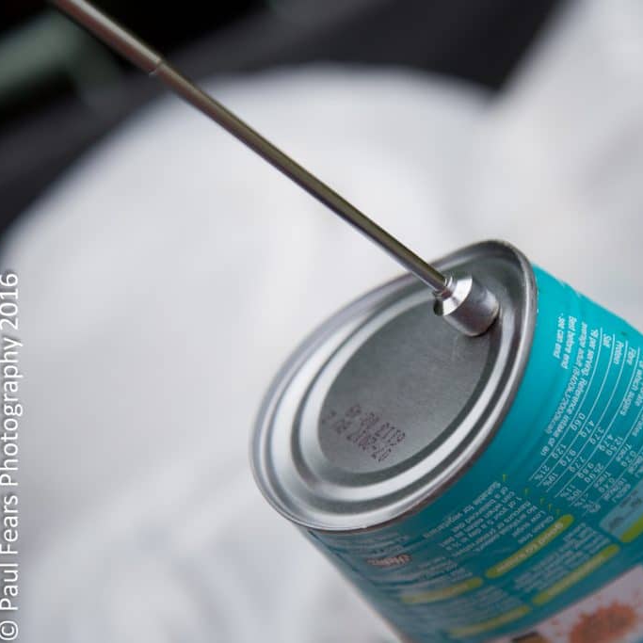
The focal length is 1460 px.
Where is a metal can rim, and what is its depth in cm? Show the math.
Location: (481, 424)
Edges: (265, 495), (534, 287)
Apparent span = √((534 − 265)² + (495 − 287)²) = 340 px
True span ≈ 7.2 cm
Depth = focal length × true span / apparent span = 1460 × 7.2 / 340 = 30.9 cm
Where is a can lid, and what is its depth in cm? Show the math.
Location: (391, 397)
Edges: (272, 505), (533, 273)
Apparent span = √((533 − 272)² + (505 − 273)²) = 349 px
True span ≈ 7.4 cm
Depth = focal length × true span / apparent span = 1460 × 7.4 / 349 = 31.0 cm
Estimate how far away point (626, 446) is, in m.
0.31
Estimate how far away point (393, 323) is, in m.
0.33
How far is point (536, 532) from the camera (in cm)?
30.4
